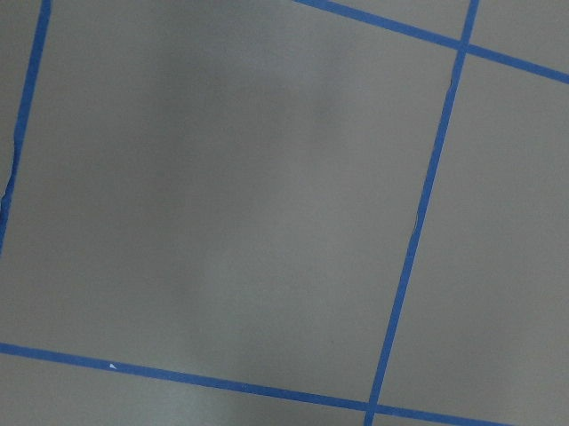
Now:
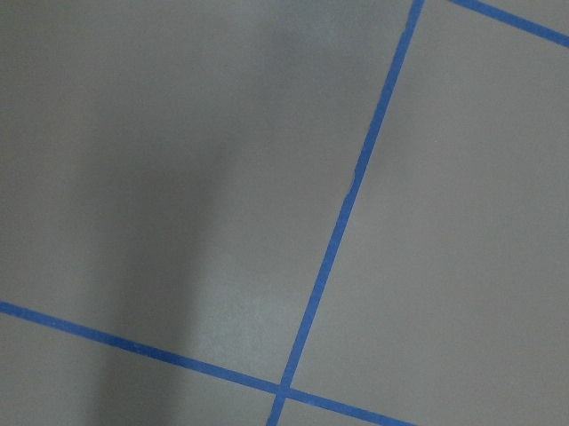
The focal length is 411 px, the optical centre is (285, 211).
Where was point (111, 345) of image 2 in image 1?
[221, 388]
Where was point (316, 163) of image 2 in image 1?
[385, 209]
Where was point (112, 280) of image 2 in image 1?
[217, 331]
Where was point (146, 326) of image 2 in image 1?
[250, 367]
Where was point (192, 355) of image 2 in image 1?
[292, 387]
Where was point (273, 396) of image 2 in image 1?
[364, 413]
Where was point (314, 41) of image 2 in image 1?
[374, 103]
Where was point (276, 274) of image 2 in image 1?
[357, 309]
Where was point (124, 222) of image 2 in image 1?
[223, 279]
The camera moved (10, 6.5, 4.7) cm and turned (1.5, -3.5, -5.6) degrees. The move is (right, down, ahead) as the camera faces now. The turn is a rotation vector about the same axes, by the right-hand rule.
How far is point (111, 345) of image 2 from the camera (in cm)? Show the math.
In image 1: (221, 388)
Lens distortion: small
With the camera's turn undone = (221, 388) rotated by (-1.5, 3.5, 5.6) degrees = (228, 393)
Shift in x = 228 - 111 = 117 px
Pixels from centre = 228 - 285 = -57 px
Depth = (focal length × move right - pixels from centre × move ahead) / shift = (411 × 10 - (-57) × 4.7) / 117 = (4110 - (-267.9)) / 117 = 4377.9 / 117 = 37.4 cm
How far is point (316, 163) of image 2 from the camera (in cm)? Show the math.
In image 1: (385, 209)
Lens distortion: small
With the camera's turn undone = (385, 209) rotated by (-1.5, 3.5, 5.6) degrees = (411, 231)
Shift in x = 411 - 316 = 95 px
Pixels from centre = 411 - 285 = 126 px
Depth = (focal length × move right - pixels from centre × move ahead) / shift = (411 × 10 - 126 × 4.7) / 95 = (4110 - 592.2) / 95 = 3517.8 / 95 = 37.0 cm
